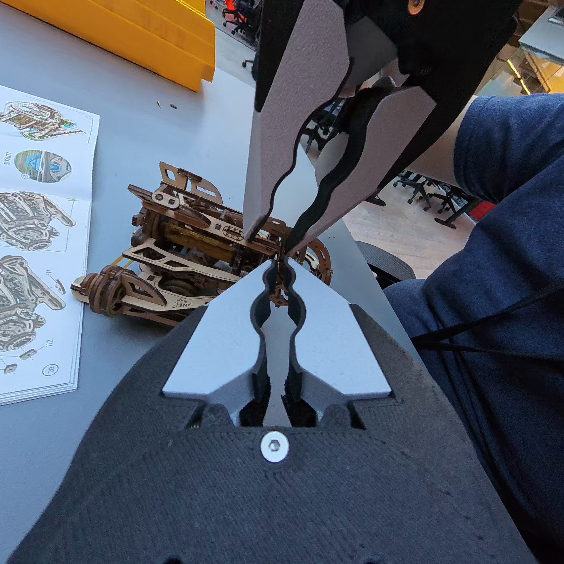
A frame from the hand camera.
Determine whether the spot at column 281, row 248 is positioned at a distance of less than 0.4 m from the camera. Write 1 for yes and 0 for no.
1

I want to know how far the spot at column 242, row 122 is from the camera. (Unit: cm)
Approx. 45.7 cm

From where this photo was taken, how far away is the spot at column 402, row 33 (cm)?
Approx. 9.2 cm

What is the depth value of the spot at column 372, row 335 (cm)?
Approx. 8.2 cm

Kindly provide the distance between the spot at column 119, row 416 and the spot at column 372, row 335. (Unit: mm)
Approx. 77 mm

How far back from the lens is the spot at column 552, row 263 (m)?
Approx. 0.227 m

